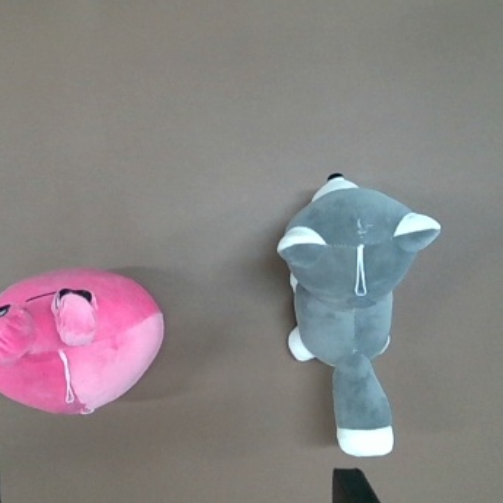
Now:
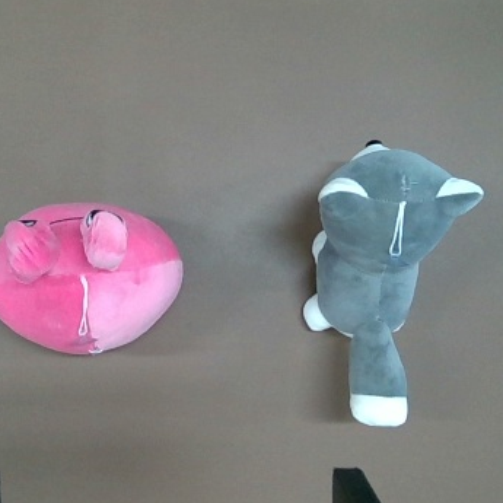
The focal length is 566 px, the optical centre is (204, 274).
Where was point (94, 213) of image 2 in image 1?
[61, 294]
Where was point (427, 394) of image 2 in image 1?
[419, 408]
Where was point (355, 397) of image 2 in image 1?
[340, 430]
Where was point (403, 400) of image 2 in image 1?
[387, 429]
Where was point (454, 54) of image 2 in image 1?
[412, 67]
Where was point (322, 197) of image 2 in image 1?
[280, 250]
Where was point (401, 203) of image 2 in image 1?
[359, 246]
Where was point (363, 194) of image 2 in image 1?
[321, 242]
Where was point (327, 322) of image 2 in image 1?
[310, 354]
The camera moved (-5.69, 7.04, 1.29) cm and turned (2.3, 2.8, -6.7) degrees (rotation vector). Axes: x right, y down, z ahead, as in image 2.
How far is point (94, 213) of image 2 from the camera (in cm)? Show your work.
Match in image 1: (61, 294)
Lens distortion: small
With the camera's turn undone = (61, 294) rotated by (-2.3, -2.8, 6.7) degrees = (28, 298)
Shift in y = 298 − 213 = 85 px
Pixels from centre = 298 − 274 = 24 px
Depth = (focal length × move down − pixels from centre × move ahead) / shift = (566 × 7.04 − 24 × 1.29) / 85 = (3984.64 − 30.96) / 85 = 3953.68 / 85 = 46.5 cm
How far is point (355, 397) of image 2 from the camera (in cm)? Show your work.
Match in image 1: (340, 430)
Lens distortion: small
With the camera's turn undone = (340, 430) rotated by (-2.3, -2.8, 6.7) degrees = (292, 466)
Shift in y = 466 − 397 = 69 px
Pixels from centre = 466 − 274 = 192 px
Depth = (focal length × move down − pixels from centre × move ahead) / shift = (566 × 7.04 − 192 × 1.29) / 69 = (3984.64 − 247.68) / 69 = 3736.96 / 69 = 54.2 cm
